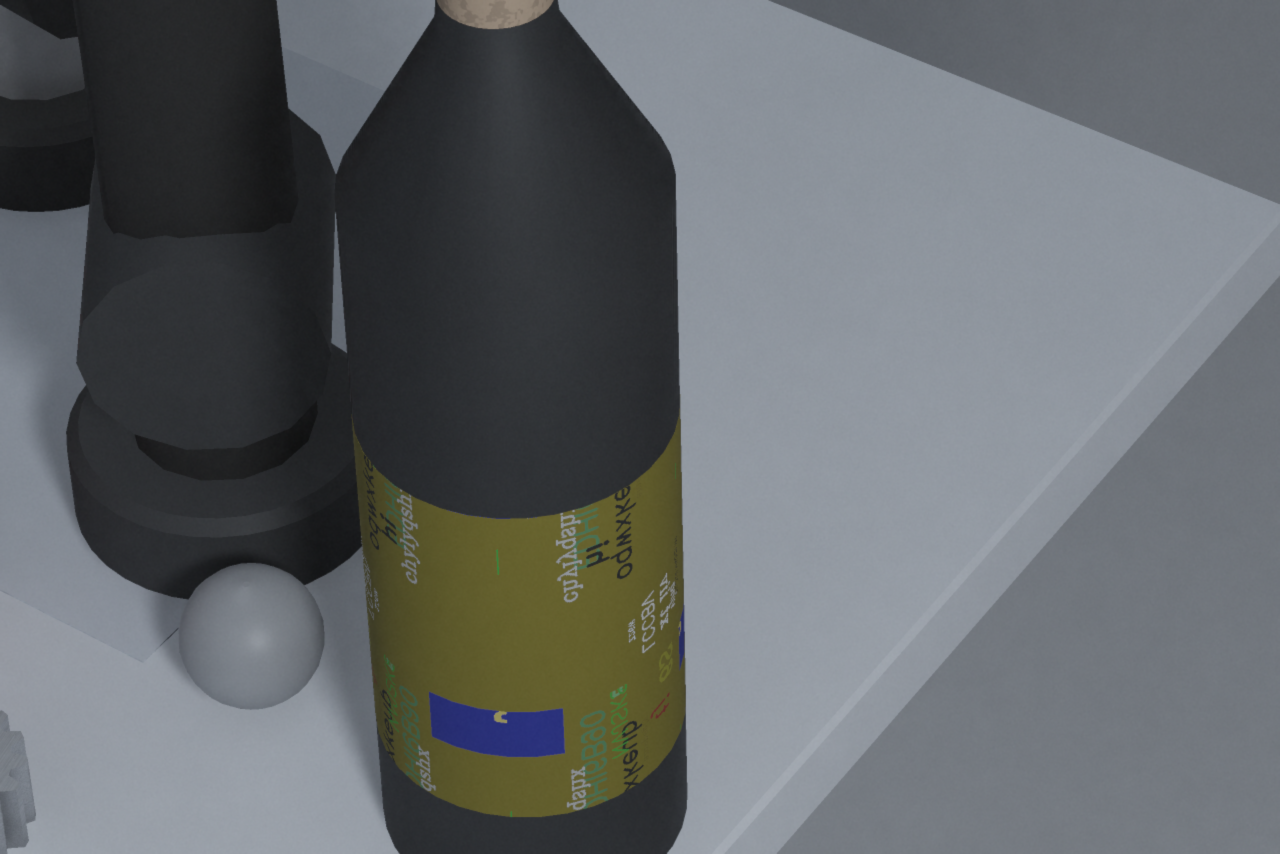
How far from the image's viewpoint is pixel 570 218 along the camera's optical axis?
1.26 m

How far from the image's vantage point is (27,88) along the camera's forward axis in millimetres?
1634

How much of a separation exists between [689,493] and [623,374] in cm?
25.2

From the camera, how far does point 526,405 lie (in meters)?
1.29

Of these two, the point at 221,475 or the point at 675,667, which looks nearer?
the point at 675,667

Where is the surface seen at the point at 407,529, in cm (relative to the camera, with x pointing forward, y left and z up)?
(133.6, 6.2, -2.7)

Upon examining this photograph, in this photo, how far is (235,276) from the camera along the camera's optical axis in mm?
1434

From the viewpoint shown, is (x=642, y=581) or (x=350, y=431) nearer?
(x=642, y=581)

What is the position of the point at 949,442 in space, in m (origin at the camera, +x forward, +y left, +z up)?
(1.562, -0.096, -0.005)

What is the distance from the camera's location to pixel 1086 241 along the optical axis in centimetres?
163.0

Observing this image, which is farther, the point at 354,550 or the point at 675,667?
the point at 354,550

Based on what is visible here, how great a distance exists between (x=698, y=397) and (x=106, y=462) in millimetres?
192

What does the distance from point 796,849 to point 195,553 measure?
3.086 feet

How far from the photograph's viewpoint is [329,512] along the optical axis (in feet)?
4.93

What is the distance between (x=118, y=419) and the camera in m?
1.47

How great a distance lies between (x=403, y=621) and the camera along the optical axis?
1.36 m

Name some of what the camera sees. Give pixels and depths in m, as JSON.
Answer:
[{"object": "ball", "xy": [251, 636], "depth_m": 1.455}]

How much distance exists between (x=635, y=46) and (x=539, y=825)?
1.286ft
